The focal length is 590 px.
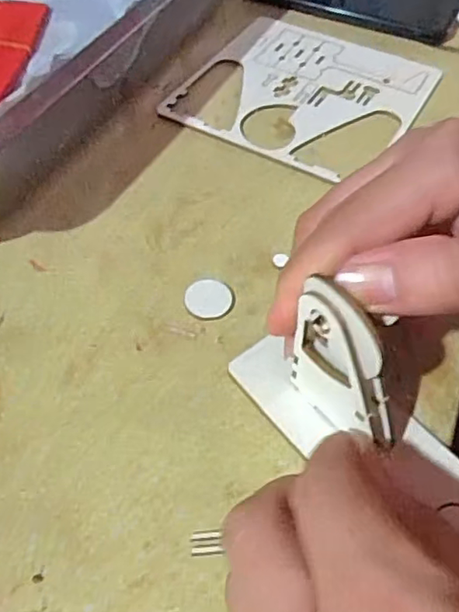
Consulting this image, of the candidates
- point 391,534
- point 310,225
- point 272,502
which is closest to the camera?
point 391,534

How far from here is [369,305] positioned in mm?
190

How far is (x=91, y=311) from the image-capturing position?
0.276 meters

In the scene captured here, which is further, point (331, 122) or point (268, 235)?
point (331, 122)

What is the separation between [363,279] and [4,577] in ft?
0.522

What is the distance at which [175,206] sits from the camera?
31.9cm

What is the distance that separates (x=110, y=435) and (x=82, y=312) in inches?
2.46

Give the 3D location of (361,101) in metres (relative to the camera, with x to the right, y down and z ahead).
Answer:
(0.086, -0.134, 0.373)

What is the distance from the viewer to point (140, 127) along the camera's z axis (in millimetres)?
358

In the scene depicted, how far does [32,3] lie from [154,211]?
232 millimetres

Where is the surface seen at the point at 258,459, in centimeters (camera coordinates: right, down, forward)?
(1.1, 6.0, 23.9)

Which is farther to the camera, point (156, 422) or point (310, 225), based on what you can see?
point (156, 422)

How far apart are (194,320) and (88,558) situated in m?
0.106

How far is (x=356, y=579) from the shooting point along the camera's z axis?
0.471ft

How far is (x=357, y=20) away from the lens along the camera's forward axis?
0.434 metres

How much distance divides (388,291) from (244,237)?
0.434 feet

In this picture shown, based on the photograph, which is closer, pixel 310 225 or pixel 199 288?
pixel 310 225

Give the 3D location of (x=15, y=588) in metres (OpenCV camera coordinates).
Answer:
(-0.073, 0.095, 0.211)

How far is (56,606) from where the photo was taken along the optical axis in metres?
0.208

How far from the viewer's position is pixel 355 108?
369 millimetres

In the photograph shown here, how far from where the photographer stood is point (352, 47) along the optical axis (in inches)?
16.08

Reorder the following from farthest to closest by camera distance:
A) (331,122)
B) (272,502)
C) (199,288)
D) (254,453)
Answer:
(331,122) → (199,288) → (254,453) → (272,502)

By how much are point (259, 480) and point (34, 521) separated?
0.275 feet
